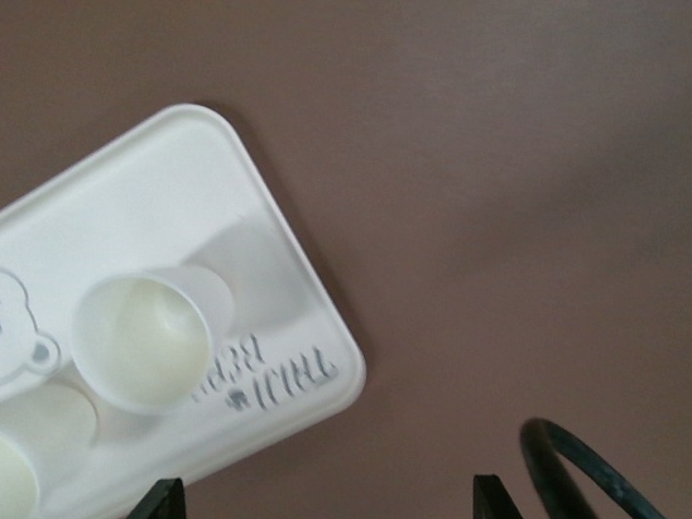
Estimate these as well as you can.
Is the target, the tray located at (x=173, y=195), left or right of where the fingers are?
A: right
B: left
B

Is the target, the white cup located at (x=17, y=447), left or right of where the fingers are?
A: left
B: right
A

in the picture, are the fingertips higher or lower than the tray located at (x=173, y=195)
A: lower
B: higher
A

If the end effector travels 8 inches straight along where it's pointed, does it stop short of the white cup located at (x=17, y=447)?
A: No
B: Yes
A

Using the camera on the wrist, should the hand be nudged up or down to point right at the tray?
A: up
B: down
A

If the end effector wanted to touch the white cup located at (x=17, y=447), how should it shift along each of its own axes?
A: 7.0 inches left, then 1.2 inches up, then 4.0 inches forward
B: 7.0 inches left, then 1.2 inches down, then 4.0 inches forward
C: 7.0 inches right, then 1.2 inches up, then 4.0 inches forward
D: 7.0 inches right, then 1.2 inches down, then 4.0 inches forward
B

